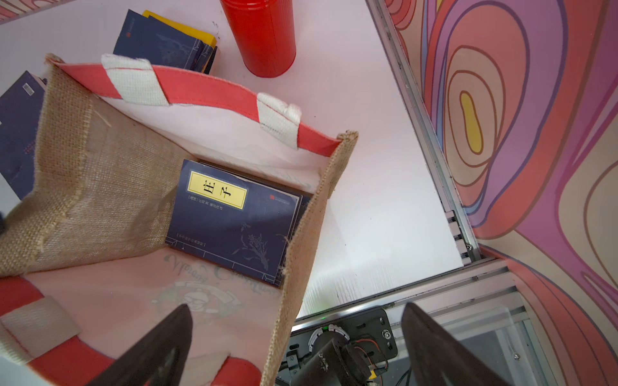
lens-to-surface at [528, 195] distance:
28.1 cm
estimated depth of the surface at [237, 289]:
32.7 cm
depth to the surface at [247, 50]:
36.9 cm
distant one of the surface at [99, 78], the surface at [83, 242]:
the surface at [83, 242]
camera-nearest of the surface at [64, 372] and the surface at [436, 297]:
the surface at [64, 372]
